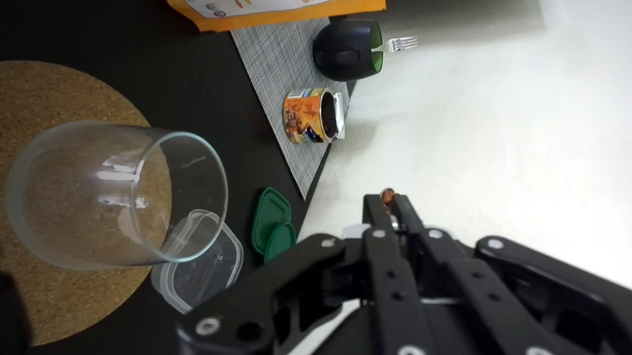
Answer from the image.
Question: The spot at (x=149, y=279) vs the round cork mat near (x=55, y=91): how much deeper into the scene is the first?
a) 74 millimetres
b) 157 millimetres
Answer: a) 74 millimetres

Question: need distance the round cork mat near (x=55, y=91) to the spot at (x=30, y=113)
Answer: 22 millimetres

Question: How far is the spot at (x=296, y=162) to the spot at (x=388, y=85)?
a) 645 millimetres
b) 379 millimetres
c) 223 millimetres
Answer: b) 379 millimetres

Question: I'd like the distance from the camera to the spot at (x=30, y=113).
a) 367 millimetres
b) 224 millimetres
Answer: b) 224 millimetres

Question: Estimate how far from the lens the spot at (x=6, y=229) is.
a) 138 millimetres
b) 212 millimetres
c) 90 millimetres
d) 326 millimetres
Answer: b) 212 millimetres

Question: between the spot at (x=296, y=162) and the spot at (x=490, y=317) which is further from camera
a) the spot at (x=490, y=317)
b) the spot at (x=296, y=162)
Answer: b) the spot at (x=296, y=162)

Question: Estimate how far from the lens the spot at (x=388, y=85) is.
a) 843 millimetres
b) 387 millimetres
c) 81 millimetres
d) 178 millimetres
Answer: a) 843 millimetres

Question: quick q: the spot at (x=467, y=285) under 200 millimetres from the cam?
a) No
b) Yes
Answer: b) Yes

